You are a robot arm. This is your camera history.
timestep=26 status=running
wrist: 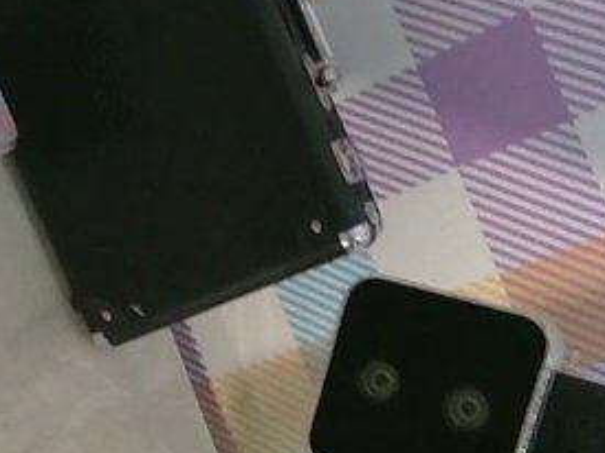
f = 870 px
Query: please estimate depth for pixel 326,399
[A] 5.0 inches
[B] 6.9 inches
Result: B
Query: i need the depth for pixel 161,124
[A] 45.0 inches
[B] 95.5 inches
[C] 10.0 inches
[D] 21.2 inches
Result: D
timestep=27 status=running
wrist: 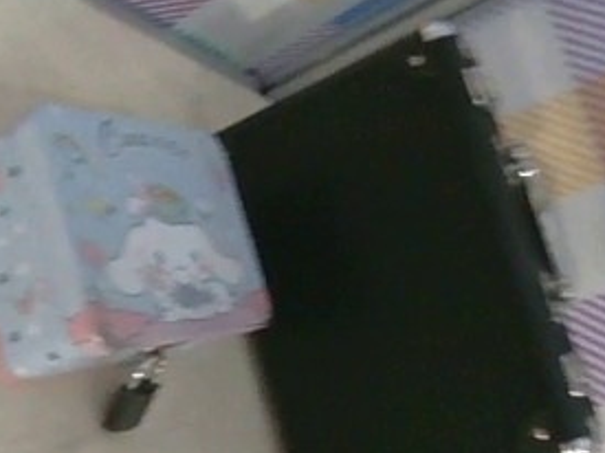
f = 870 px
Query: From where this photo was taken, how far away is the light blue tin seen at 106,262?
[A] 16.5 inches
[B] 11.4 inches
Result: A
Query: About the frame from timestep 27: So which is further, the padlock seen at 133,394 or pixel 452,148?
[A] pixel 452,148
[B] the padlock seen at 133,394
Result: A
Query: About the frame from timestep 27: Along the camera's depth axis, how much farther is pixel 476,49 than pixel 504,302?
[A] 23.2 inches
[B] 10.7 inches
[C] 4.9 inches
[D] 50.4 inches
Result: B
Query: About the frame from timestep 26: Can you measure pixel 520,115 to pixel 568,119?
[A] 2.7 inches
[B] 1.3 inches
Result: B
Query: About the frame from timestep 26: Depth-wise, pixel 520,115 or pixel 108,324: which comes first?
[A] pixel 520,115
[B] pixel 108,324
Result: B
